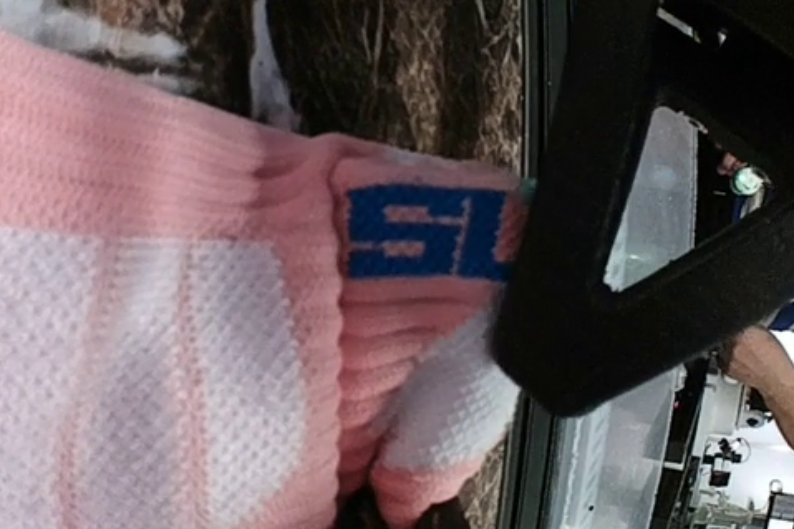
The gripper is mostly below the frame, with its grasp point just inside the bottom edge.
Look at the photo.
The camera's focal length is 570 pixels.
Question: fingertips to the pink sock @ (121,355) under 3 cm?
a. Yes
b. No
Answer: b. No

